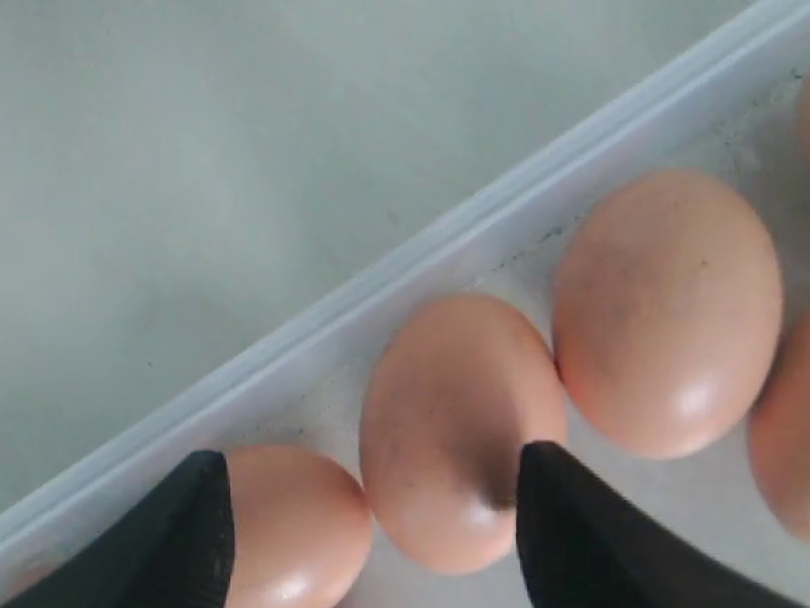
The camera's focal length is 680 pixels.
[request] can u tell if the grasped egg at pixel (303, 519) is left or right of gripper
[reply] left
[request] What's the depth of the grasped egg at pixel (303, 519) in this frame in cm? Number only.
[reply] 14.1
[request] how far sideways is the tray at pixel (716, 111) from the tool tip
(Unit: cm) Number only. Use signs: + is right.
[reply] +8.2
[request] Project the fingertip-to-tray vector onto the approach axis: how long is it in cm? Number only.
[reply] 6.7
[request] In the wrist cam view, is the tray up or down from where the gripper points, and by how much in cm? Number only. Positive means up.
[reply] +5.9
